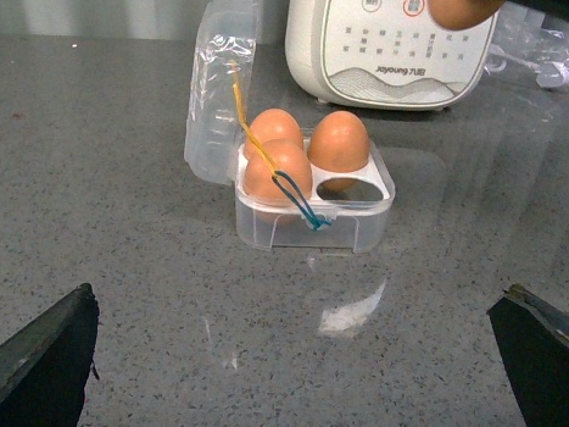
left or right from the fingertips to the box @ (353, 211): right
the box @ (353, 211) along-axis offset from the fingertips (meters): 0.174
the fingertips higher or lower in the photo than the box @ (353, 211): lower
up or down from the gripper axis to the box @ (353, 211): down
